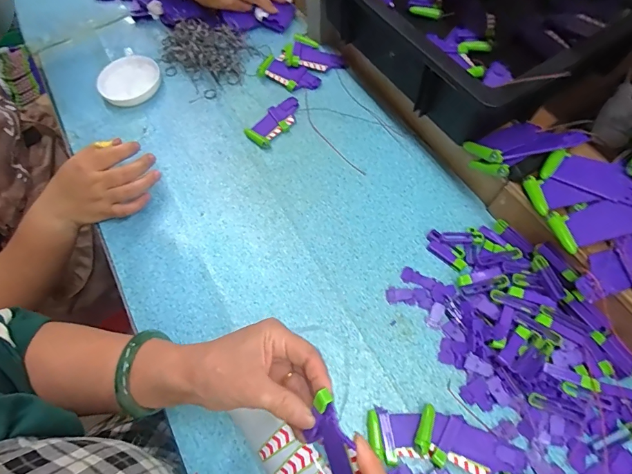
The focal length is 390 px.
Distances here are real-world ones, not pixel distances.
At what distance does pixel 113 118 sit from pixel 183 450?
0.458 m

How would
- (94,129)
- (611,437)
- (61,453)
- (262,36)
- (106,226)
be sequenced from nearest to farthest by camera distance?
(61,453), (611,437), (106,226), (94,129), (262,36)

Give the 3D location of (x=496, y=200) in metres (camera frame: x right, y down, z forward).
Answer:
(0.203, -0.042, 0.448)

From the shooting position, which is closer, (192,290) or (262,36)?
(192,290)

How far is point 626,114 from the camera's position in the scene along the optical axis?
0.424 metres

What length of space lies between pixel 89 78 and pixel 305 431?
61.2cm

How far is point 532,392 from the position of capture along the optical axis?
1.227 feet

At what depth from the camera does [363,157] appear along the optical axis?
51.3 centimetres

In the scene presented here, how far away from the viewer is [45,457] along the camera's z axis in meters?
0.230

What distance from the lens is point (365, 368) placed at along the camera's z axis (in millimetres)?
397

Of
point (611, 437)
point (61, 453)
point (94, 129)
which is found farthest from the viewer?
point (94, 129)

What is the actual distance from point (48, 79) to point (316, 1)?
0.448 metres

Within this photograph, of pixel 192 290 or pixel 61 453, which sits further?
pixel 192 290

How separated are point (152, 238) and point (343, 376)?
275mm

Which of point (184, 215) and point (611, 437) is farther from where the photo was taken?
point (184, 215)

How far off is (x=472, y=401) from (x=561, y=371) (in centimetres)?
8.6

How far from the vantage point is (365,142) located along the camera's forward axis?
52.4 centimetres

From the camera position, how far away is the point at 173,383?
0.301 meters

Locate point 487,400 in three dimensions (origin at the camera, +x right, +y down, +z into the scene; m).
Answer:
(0.161, 0.155, 0.376)

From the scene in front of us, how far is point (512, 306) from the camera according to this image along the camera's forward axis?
1.322 ft

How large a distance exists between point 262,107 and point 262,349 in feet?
1.204

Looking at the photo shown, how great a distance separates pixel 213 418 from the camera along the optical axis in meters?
0.379

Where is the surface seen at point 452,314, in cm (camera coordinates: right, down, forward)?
(14.1, 8.1, 41.0)
